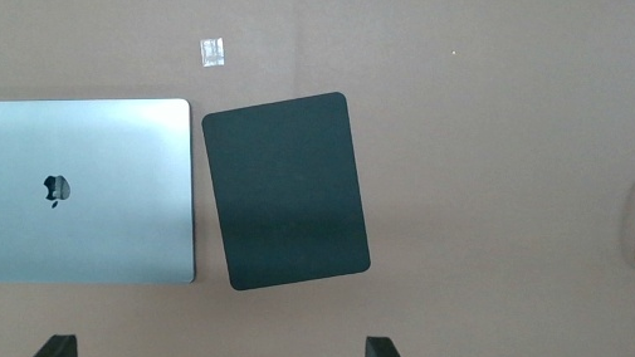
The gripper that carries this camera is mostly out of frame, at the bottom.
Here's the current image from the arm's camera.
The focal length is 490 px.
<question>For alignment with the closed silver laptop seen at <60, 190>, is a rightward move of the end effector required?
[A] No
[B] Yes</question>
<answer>A</answer>
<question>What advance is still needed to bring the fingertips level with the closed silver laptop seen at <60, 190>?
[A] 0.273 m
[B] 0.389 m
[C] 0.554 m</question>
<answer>B</answer>
